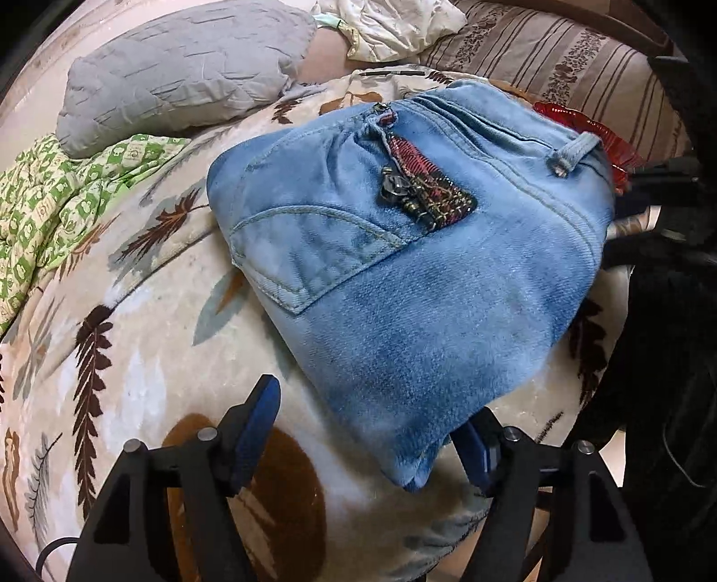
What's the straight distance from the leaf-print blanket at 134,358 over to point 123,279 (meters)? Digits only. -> 0.10
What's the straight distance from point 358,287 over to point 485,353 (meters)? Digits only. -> 0.04
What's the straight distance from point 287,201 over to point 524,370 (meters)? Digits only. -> 0.11
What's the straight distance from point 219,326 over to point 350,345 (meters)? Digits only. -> 0.10
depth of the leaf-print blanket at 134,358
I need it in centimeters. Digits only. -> 14
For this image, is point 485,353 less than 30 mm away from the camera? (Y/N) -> N.
